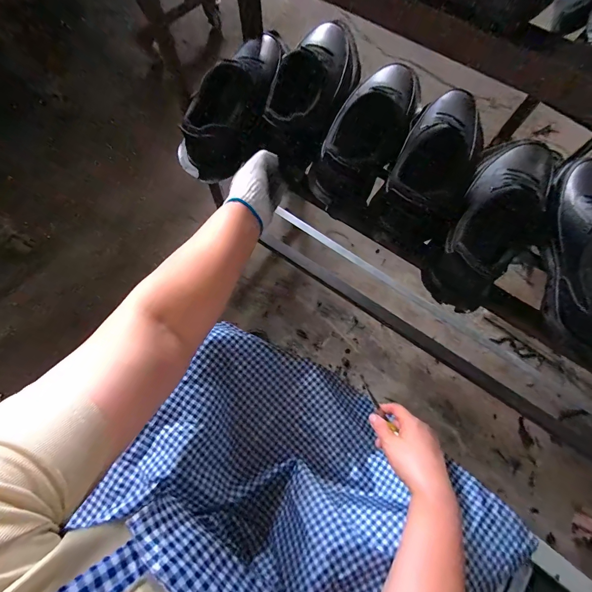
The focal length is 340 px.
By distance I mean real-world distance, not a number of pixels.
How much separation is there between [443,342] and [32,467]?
3.274 feet

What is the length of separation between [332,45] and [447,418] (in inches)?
37.19

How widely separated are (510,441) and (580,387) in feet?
0.905

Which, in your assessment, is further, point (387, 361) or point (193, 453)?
point (387, 361)

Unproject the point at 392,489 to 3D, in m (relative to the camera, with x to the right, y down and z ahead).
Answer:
(0.133, 0.267, 0.472)

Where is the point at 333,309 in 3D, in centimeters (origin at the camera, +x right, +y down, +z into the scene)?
(11.8, 4.2, 106.9)

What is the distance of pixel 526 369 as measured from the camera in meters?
0.969

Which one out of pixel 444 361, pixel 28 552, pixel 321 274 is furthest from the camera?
pixel 321 274

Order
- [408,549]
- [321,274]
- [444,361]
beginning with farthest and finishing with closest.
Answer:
1. [321,274]
2. [444,361]
3. [408,549]

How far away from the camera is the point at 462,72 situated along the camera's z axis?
1.397 meters

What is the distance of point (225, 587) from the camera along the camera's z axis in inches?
10.20

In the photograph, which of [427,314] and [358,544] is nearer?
[358,544]

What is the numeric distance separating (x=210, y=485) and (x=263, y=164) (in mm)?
446

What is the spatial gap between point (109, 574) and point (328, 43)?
78.9 centimetres

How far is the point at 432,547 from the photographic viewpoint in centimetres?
36.6

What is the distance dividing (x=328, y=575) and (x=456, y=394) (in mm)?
713

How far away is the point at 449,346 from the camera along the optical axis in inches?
39.62

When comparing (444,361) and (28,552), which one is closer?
(28,552)

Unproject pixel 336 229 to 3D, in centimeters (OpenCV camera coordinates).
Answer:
(13.1, -21.8, 111.5)

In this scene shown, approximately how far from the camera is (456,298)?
466mm

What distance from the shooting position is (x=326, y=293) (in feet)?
3.576

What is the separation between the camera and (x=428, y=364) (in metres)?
1.006

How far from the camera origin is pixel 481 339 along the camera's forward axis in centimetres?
101.8
